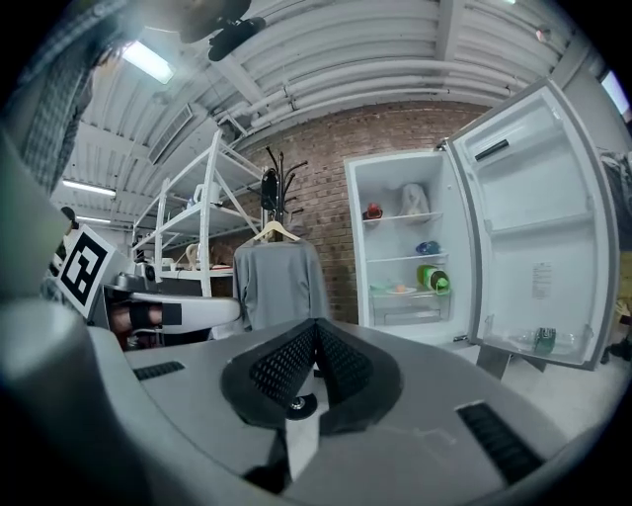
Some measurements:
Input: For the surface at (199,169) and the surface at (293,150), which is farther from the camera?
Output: surface at (293,150)
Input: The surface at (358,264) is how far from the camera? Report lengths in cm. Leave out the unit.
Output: 56.8
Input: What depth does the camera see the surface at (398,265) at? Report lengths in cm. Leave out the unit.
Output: 88.4
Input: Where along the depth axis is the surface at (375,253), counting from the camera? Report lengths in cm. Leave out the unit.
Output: 93.4
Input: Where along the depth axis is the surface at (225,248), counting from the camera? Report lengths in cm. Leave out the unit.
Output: 150.3
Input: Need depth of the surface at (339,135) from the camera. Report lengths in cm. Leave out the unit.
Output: 117.1
